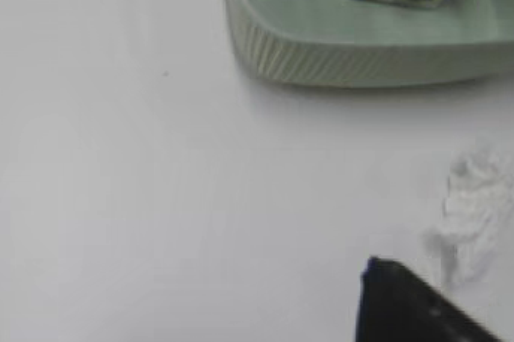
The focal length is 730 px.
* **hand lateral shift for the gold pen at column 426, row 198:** Gold pen not visible.
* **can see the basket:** True.
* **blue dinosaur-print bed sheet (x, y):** Not found.
